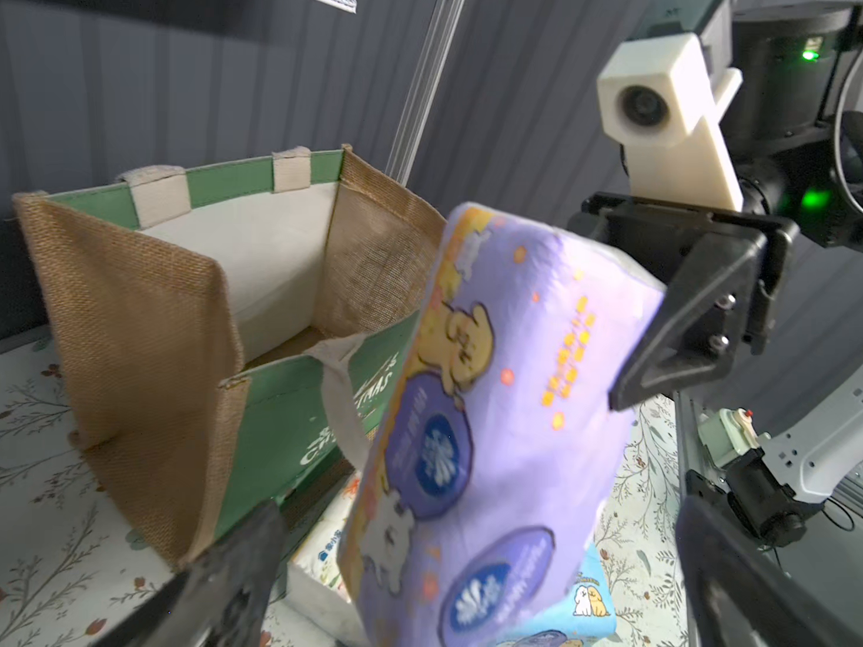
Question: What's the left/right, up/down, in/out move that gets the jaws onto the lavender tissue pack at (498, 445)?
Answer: right: 6 mm, up: 4 mm, forward: 18 mm

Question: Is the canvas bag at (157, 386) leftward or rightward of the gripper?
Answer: left

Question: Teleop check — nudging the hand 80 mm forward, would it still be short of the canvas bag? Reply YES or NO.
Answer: YES

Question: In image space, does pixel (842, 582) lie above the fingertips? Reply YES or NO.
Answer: NO

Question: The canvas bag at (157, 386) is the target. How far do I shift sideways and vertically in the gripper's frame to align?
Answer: left: 234 mm, down: 99 mm

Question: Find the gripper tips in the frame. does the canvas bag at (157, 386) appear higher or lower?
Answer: higher

